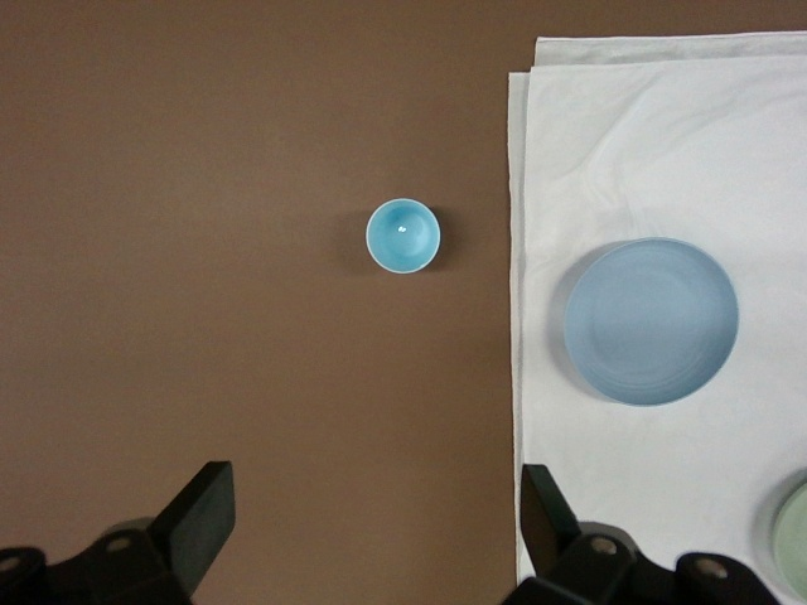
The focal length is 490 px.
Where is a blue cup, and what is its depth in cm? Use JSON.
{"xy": [404, 237], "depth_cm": 57.0}
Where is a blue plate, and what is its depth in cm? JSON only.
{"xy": [651, 320], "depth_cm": 56.7}
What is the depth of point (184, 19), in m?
0.556
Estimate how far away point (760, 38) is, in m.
0.525
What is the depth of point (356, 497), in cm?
61.8
